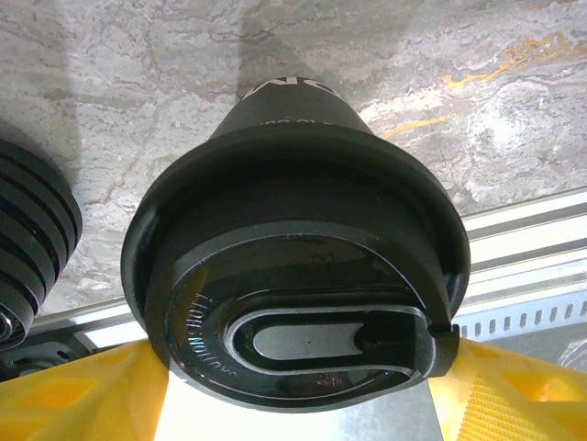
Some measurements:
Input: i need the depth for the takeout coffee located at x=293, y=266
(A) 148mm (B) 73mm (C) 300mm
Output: B
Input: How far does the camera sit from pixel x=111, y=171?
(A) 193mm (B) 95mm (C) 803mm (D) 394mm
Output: A
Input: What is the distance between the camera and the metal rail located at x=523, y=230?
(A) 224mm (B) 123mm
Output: A
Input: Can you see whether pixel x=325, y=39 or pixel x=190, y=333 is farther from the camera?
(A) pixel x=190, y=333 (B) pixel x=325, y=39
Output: B
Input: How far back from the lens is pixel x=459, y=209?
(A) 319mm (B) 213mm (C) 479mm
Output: B
